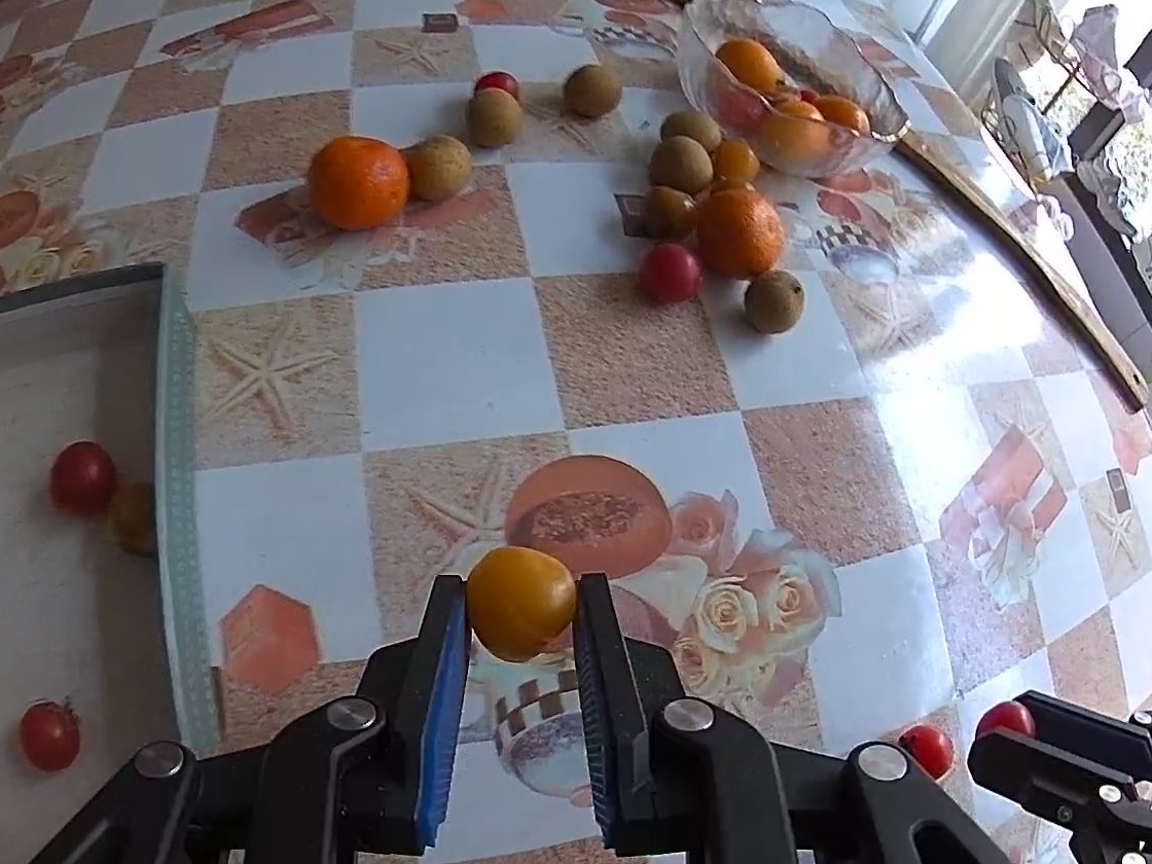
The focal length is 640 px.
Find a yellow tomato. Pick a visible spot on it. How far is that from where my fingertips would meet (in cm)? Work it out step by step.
Where the fingertips would meet: pixel (520, 595), depth: about 13.1 cm
Yellow tomato: pixel (523, 603), depth: about 11.2 cm
Ahead = object depth - fingertip depth = 11.2 - 13.1 = -1.9 cm
Right of the fingertips: about 0.0 cm
Down from the fingertips: about -0.3 cm
Straight-line distance = sqrt(ahead^2 + right^2 + down^2) = sqrt((-1.9)^2 + 0.0^2 + (-0.3)^2) = 1.9 cm
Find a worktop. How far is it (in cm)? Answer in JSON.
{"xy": [476, 366], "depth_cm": 21.5}
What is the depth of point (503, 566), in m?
0.117
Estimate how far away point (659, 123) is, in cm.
28.7
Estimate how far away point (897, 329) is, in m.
0.252
